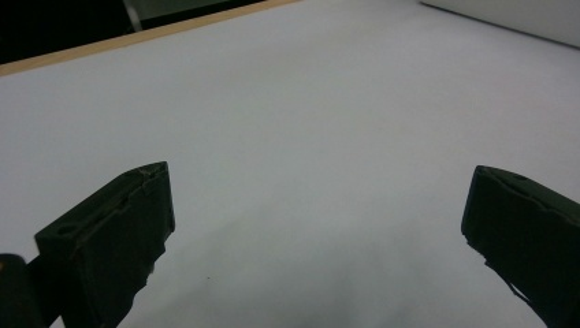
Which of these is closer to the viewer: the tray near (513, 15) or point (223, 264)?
point (223, 264)
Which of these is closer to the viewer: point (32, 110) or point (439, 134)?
point (439, 134)
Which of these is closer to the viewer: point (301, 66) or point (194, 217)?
point (194, 217)
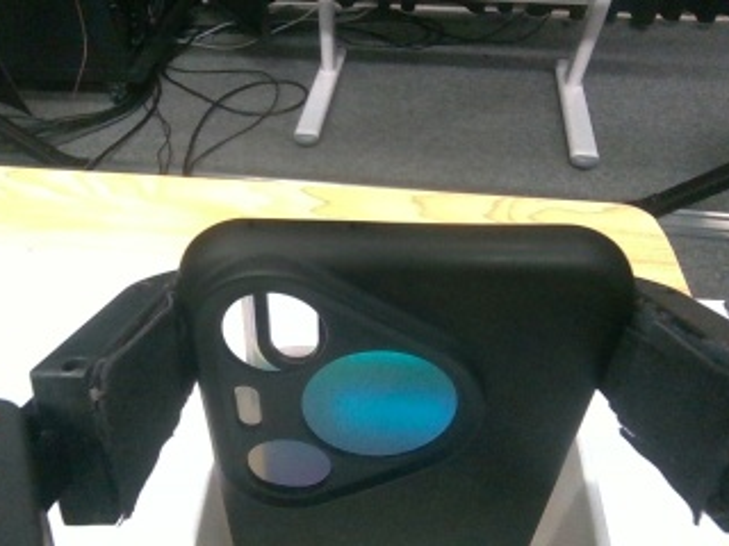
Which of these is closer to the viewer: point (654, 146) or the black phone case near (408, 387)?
black phone case near (408, 387)
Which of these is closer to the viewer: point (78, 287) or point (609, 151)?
point (78, 287)
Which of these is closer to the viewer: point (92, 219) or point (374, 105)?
point (92, 219)
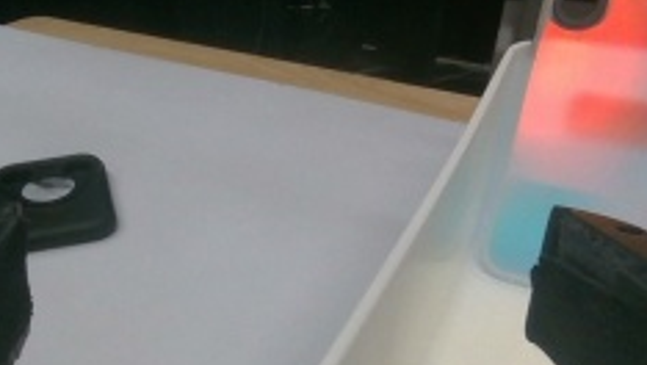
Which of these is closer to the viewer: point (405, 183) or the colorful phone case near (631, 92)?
colorful phone case near (631, 92)
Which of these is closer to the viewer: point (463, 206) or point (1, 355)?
point (1, 355)
